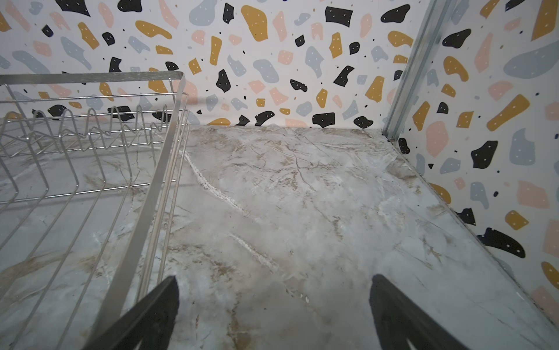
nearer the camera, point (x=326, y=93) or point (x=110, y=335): point (x=110, y=335)
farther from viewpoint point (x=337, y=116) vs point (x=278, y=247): point (x=337, y=116)
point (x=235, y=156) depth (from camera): 35.9 centimeters
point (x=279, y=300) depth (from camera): 18.2 centimeters
